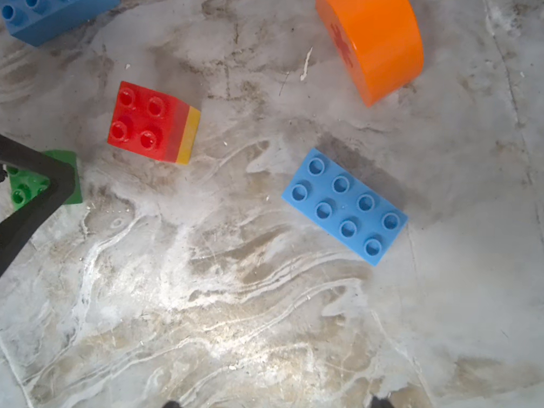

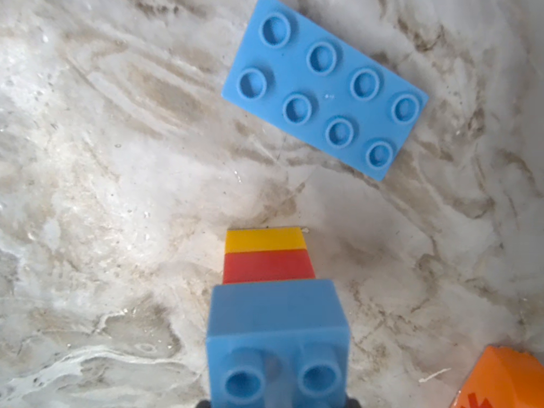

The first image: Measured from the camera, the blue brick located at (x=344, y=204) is 19.9 centimeters away.
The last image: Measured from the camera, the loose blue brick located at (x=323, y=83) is 11.9 centimeters away.
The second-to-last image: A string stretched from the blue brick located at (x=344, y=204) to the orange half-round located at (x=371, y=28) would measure 8.2 centimeters.
